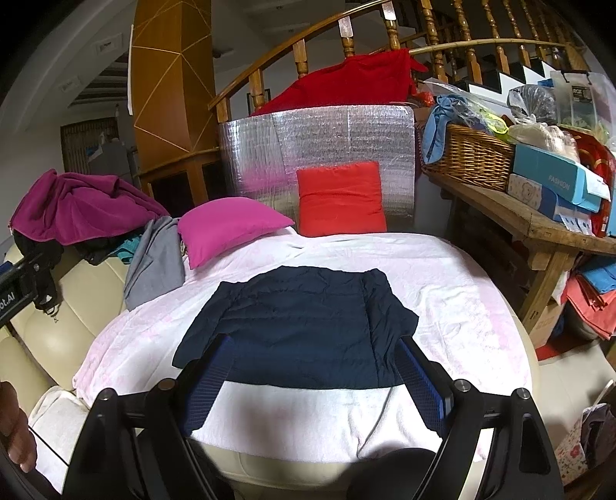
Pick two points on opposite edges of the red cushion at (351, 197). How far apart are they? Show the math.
Real span ≈ 38.8 cm
Edge pixels: (299, 201), (381, 196)
Apparent span = √((381 - 299)² + (201 - 196)²) = 82 px
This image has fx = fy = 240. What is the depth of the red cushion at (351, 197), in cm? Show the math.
Distance from the camera = focal length · real span / apparent span = 240 · 38.8 / 82 = 113.6 cm
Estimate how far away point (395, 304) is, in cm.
48.3
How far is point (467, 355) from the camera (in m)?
0.394
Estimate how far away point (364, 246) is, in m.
0.863
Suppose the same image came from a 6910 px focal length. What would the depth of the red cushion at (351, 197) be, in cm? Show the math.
Distance from the camera = focal length · real span / apparent span = 6910 · 38.8 / 82 = 3269.6 cm
